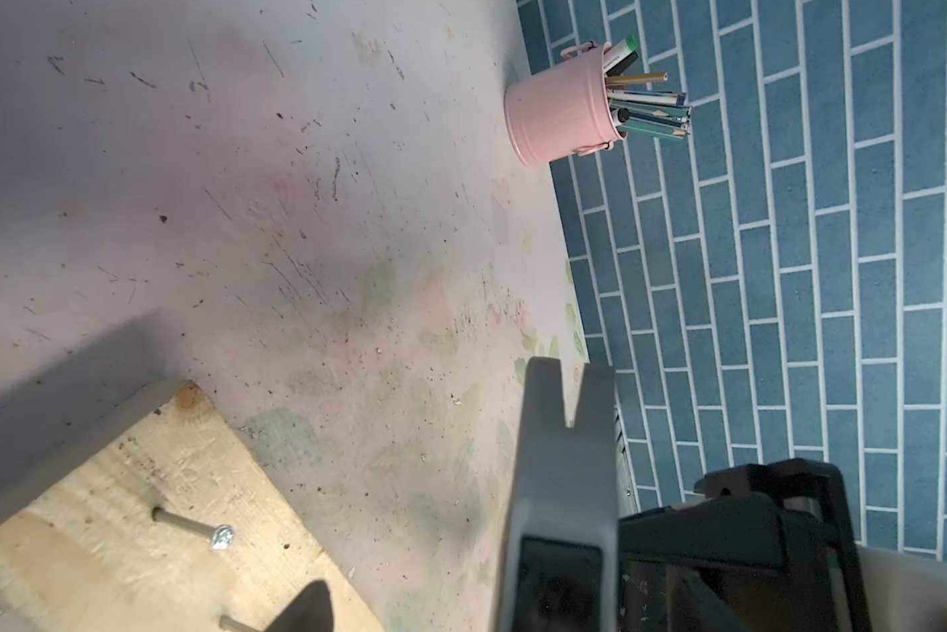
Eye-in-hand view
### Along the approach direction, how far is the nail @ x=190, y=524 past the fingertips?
The nail @ x=190, y=524 is 59 mm ahead.

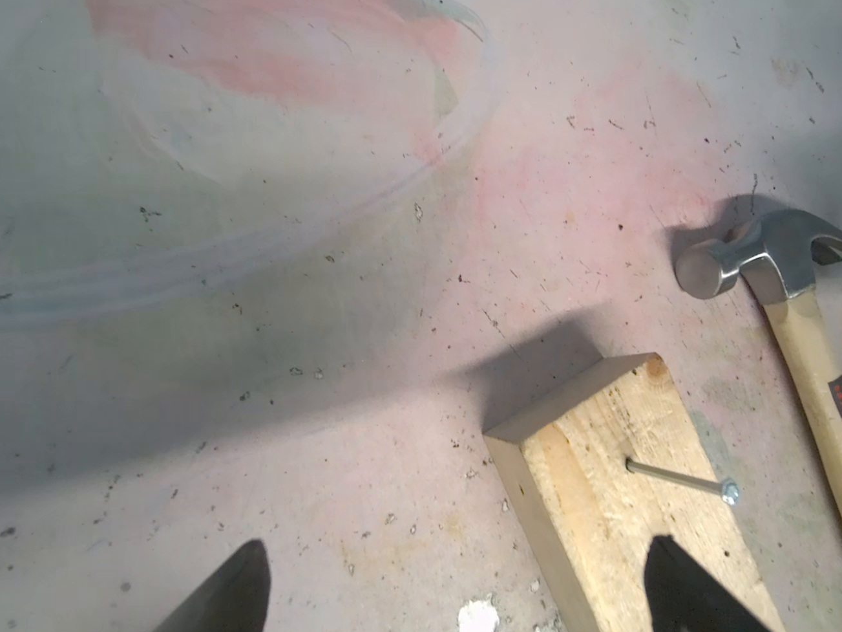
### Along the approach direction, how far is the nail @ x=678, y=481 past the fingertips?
The nail @ x=678, y=481 is 65 mm ahead.

